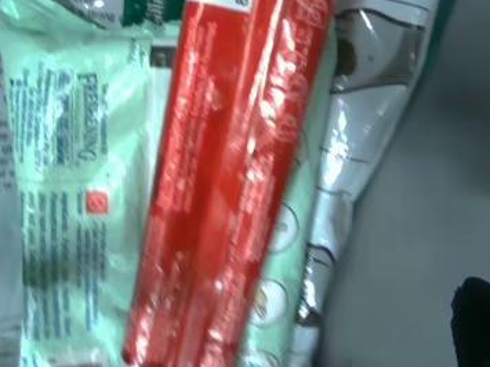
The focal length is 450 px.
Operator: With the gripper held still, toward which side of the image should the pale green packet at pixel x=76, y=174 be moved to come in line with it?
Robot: right
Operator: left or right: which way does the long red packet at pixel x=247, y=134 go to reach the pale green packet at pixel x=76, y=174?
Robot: left
